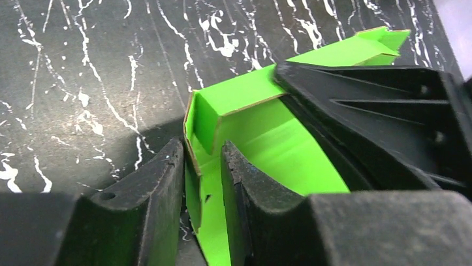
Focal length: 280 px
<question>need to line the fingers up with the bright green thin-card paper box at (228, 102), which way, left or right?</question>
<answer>right</answer>
